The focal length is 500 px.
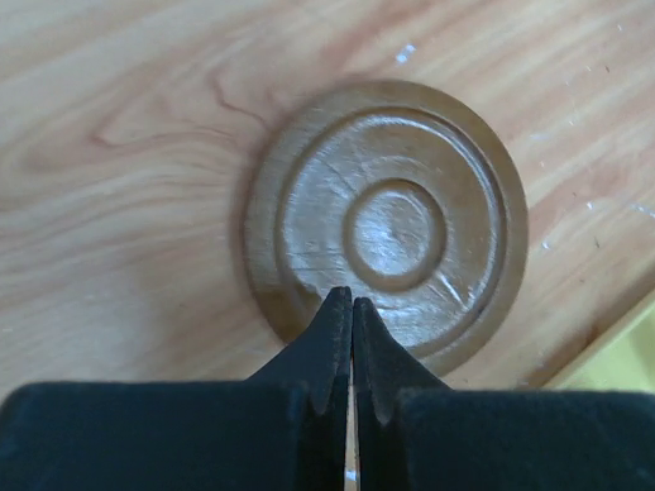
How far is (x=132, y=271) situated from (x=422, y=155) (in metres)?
0.11

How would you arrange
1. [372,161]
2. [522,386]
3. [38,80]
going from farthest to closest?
[522,386]
[372,161]
[38,80]

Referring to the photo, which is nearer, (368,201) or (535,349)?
(368,201)

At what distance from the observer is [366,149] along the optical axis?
18.0cm

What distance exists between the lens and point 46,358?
0.15 metres

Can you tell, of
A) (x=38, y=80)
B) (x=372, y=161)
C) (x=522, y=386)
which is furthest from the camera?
(x=522, y=386)

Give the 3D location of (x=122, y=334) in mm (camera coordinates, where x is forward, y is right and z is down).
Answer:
(160, -65, 28)

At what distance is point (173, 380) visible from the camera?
165mm

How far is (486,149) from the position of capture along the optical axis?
0.19m

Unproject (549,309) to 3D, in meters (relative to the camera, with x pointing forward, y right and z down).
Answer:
(0.207, 0.095, 0.027)

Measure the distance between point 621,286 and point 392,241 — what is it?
116mm

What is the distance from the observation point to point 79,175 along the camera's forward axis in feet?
0.51

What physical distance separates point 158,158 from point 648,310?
0.21m

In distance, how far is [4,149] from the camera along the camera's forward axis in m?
0.15

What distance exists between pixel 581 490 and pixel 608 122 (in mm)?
224

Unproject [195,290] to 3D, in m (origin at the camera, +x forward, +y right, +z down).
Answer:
(0.166, -0.044, 0.015)

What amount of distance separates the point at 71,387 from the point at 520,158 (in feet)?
0.65

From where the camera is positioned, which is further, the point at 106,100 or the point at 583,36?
the point at 583,36

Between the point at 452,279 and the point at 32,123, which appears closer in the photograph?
the point at 32,123

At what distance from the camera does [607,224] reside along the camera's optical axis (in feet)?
0.70

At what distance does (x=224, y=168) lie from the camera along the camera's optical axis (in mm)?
167

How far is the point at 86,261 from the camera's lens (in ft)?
0.52

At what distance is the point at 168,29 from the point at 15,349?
0.361 feet
